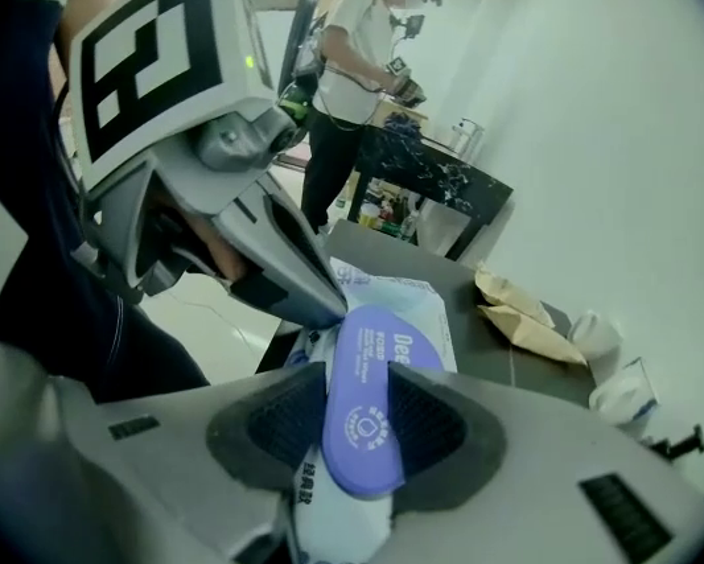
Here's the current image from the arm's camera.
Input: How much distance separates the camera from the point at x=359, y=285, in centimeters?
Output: 15.6 cm
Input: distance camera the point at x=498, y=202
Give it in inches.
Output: 20.1 in
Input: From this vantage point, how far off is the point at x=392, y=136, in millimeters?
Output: 462 mm
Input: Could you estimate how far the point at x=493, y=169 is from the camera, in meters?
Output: 0.610 m
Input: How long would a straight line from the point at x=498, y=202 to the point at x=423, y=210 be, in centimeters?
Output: 85.3 cm
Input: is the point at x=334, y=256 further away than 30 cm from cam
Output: no
